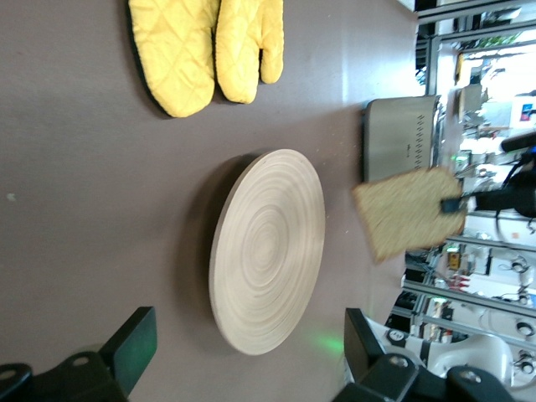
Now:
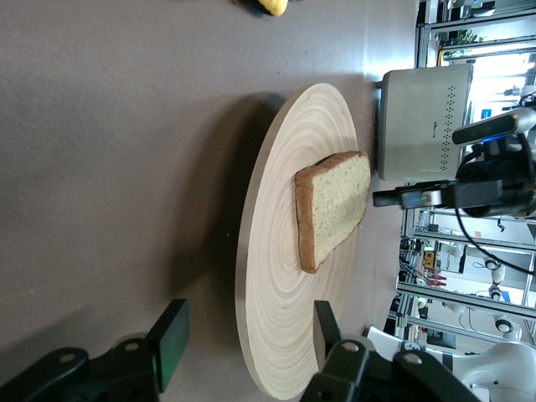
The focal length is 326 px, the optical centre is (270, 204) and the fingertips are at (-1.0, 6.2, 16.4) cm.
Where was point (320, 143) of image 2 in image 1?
[284, 183]
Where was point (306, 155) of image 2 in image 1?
[272, 193]
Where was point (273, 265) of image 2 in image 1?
[246, 268]
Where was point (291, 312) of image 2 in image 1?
[263, 300]
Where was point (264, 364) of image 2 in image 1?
[238, 335]
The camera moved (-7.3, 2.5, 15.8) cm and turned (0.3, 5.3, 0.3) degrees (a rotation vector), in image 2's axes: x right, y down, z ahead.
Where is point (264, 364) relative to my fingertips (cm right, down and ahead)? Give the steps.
In image 1: (238, 335)
Lens distortion: small
With the camera's turn undone = (238, 335) rotated by (-0.3, -5.3, -0.3) degrees = (208, 339)
Parallax in x = 208 - 264 = -56 px
Pixels from centre = 208 - 270 = -62 px
Depth = (focal length * move right - pixels from centre * move ahead) / parallax = (326 * (-7.3) - (-62) * 15.8) / (-56) = (-2379.8 - (-979.6)) / (-56) = -1400.2 / (-56) = 25.0 cm
Right of the camera = (x - centre x) * depth / focal length = (264 - 270) * 25.0 / 326 = -0.5 cm
Down from the camera = (y - centre y) * depth / focal length = (364 - 204) * 25.0 / 326 = 12.3 cm
From the fingertips = (right, down, depth) - fingertips = (-0.5, 12.3, 25.0) - (-1.0, 6.2, 16.4) = (0.5, 6.1, 8.6) cm
Between the fingers? no
